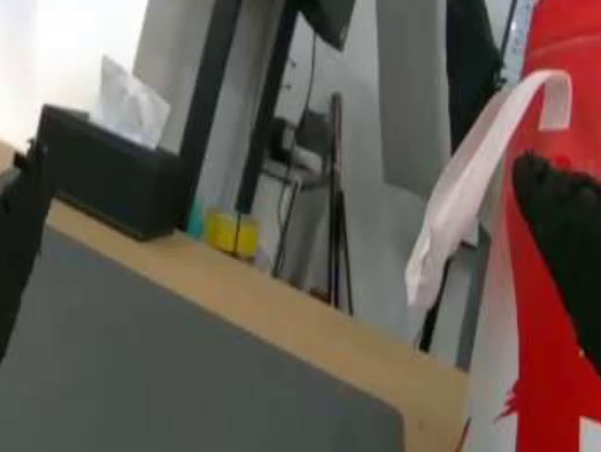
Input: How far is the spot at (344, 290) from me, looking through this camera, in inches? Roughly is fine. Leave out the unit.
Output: 131
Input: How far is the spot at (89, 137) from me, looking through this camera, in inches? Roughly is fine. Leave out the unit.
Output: 30
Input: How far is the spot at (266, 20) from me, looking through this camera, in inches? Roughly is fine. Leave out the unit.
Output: 56
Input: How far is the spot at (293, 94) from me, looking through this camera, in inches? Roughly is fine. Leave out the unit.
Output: 124
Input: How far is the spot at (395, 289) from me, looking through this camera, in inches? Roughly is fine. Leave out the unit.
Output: 129
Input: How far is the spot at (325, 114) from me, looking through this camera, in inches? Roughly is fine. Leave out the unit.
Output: 125
